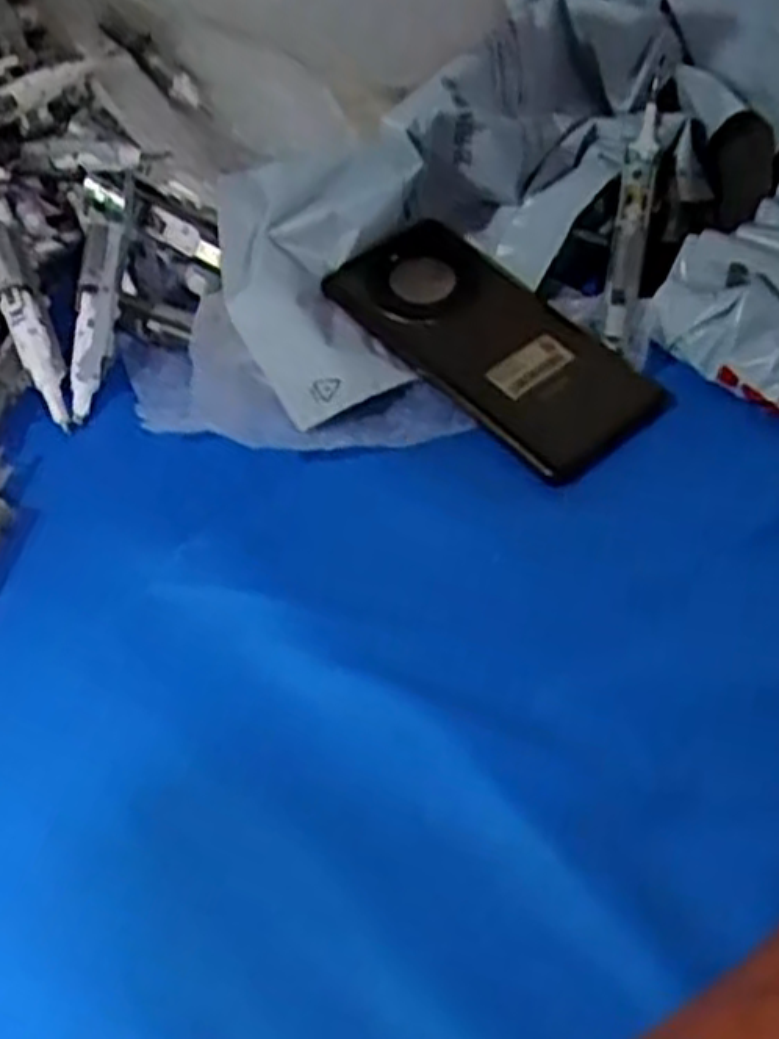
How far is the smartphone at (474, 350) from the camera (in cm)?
51.8
